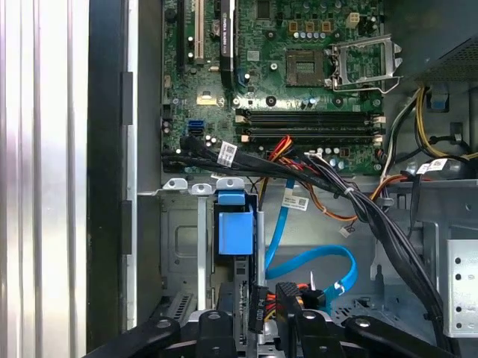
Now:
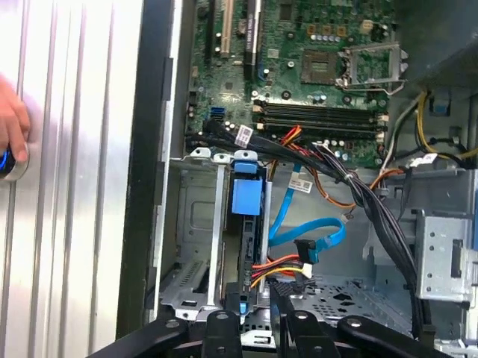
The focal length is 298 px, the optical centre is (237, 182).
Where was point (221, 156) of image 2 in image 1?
[200, 187]
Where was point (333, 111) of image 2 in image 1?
[324, 115]
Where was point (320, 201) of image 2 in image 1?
[318, 215]
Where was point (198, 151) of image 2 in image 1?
[172, 182]
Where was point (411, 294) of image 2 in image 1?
[436, 327]
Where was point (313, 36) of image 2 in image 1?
[296, 34]
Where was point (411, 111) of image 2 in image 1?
[408, 109]
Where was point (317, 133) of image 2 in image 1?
[309, 141]
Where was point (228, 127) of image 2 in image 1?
[209, 142]
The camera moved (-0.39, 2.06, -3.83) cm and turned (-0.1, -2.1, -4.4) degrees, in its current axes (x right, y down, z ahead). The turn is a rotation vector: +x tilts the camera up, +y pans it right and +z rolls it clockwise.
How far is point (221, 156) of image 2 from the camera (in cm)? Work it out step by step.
Same point in image 1: (200, 187)
Lens distortion: small
With the camera's turn undone = (200, 187) rotated by (0.1, 2.1, 4.4) degrees = (211, 184)
Parallax in y = 184 − 156 = 28 px
Pixels from centre = 184 − 182 = 2 px
Depth = (focal length × move down − pixels from centre × move ahead) ÷ parallax = (298 × 2.06 − 2 × (-3.83)) ÷ 28 = (613.88 − (-7.66)) ÷ 28 = 621.54 ÷ 28 = 22.2 cm
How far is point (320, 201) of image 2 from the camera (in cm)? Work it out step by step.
Same point in image 1: (318, 215)
Lens distortion: small
With the camera's turn undone = (318, 215) rotated by (0.1, 2.1, 4.4) degrees = (327, 221)
Parallax in y = 221 − 201 = 20 px
Pixels from centre = 221 − 182 = 39 px
Depth = (focal length × move down − pixels from centre × move ahead) ÷ parallax = (298 × 2.06 − 39 × (-3.83)) ÷ 20 = (613.88 − (-149.37)) ÷ 20 = 763.25 ÷ 20 = 38.2 cm
